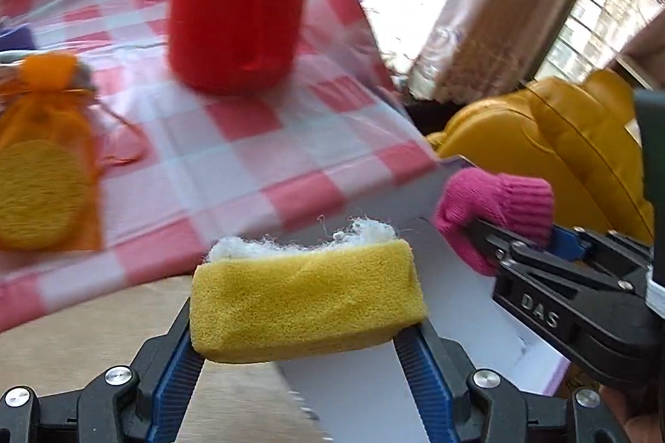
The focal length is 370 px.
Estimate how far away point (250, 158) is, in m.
0.288
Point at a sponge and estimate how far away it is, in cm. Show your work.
Pixel: (307, 305)
Edges: (190, 310), (418, 273)
Size in pixels = √((418 − 190)² + (310 − 273)²) = 231 px
Actual size ≈ 6.2 cm
Depth = focal length × actual size ÷ size in pixels = 370 × 6.2 ÷ 231 = 9.9 cm
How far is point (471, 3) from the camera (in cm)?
98.5
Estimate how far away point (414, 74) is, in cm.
133.2
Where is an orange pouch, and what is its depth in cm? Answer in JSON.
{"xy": [34, 167], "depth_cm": 20.5}
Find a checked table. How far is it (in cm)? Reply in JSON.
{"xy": [247, 129], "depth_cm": 30.9}
